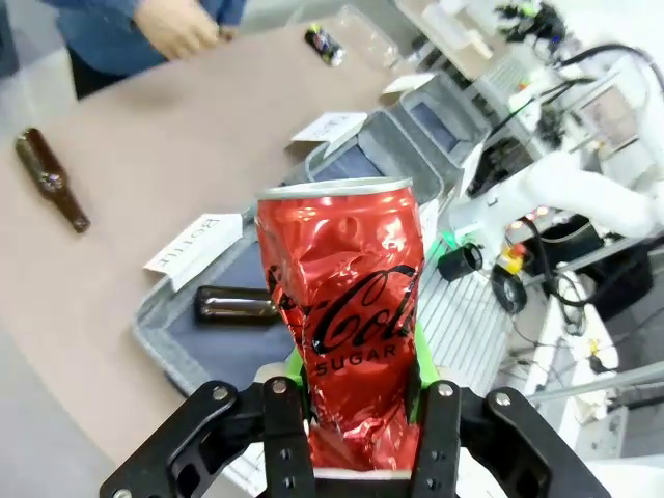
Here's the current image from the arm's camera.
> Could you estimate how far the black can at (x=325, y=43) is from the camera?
87.8 cm
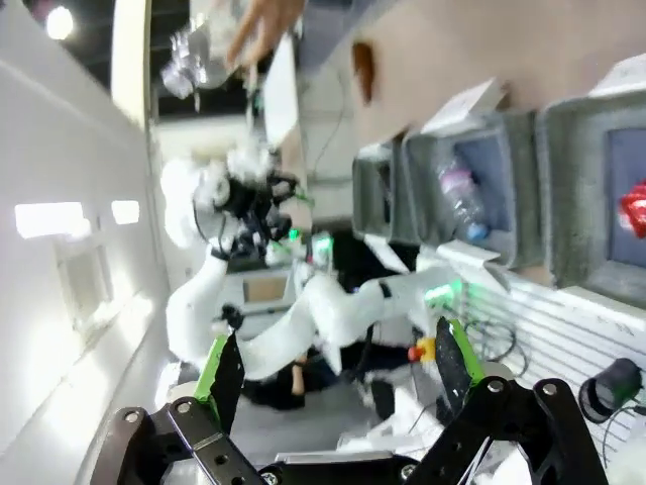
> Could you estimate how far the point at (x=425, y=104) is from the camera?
72.4 cm
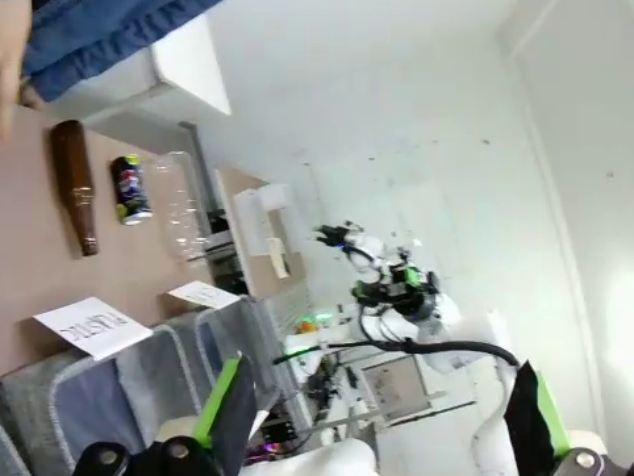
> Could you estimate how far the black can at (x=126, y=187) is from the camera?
81.3 cm
